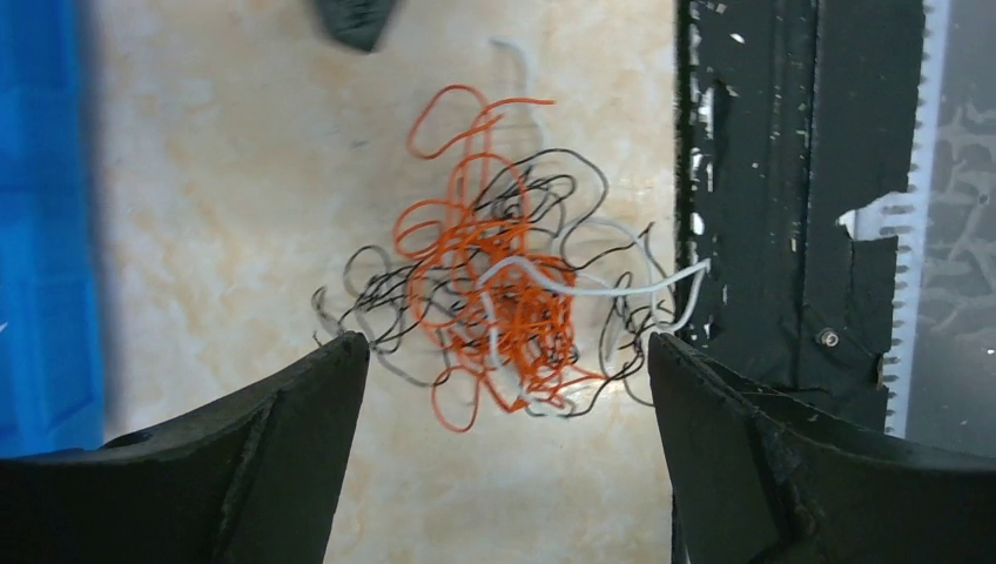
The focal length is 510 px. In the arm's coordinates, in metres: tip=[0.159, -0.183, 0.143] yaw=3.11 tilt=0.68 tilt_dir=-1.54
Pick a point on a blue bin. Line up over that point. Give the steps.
Blue bin: pixel (49, 329)
Where the gripper would land: (516, 285)
Offset right in the picture ≈ -0.215 m
Offset up in the picture ≈ -0.020 m
Picture right, in the arm's axes = (cos(yaw), sin(yaw)) = (cos(3.11), sin(3.11)) = (-1.000, 0.032)
Picture up, in the arm's axes = (-sin(yaw), cos(yaw)) = (-0.032, -1.000)
Move = offset right × picture right + offset up × picture up = -0.215 × (-1.000, 0.032) + (-0.020) × (-0.032, -1.000) = (0.216, 0.013) m
Target = tip + move = (0.159, -0.183) + (0.216, 0.013) = (0.375, -0.170) m
Length of the move = √(0.216² + 0.013²) = 0.216 m
Lined up before the move (within 0.02 m)? 0.216 ≥ 0.02, so no
